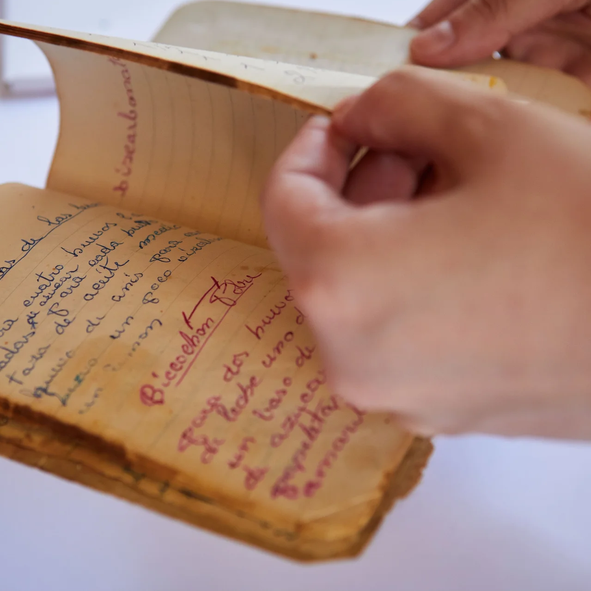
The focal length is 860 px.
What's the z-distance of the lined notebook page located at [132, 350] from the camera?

Approx. 22.0 cm.

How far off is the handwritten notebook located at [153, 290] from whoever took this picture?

Approx. 23.2 cm.

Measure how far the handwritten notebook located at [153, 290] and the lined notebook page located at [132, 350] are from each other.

Approx. 2.0 cm.

